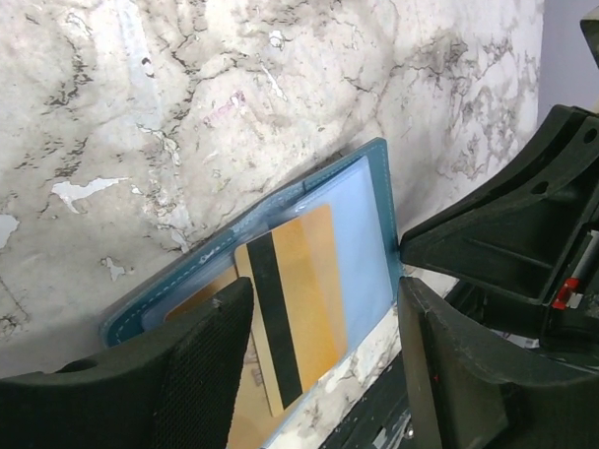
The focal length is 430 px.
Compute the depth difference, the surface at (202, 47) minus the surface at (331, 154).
-6 cm

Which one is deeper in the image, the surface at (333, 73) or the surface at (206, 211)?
the surface at (333, 73)

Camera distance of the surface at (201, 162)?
16 cm

